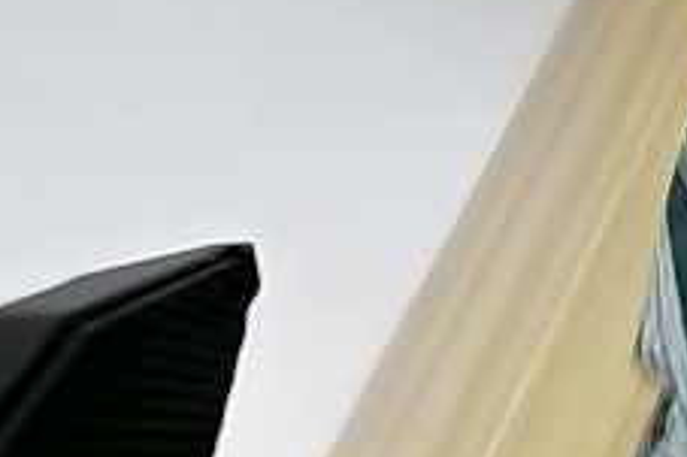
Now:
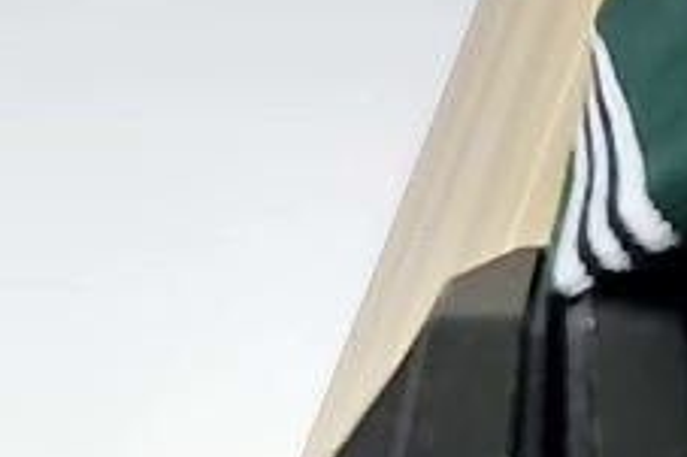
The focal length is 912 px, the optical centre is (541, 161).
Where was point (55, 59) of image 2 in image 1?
[72, 242]
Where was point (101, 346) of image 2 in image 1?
out of view
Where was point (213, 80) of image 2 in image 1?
hidden
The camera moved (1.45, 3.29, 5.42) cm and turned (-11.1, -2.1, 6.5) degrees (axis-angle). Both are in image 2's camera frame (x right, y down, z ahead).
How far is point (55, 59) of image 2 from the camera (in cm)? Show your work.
In image 1: (72, 242)
Lens distortion: small
Corrected for the turn = (72, 242) rotated by (11.1, 2.1, -6.5) degrees = (117, 115)
Shift in x = 117 − 55 = 62 px
Pixels from centre = 117 − 541 = -424 px
Depth = (focal length × move right − pixels from centre × move ahead) / shift = (912 × 1.45 − (-424) × 5.42) / 62 = (1322.4 − (-2298.08)) / 62 = 3620.48 / 62 = 58.4 cm
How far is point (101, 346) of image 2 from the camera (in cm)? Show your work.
In image 1: out of view, so can't triangulate
Depth by eye ≈ 58.9 cm
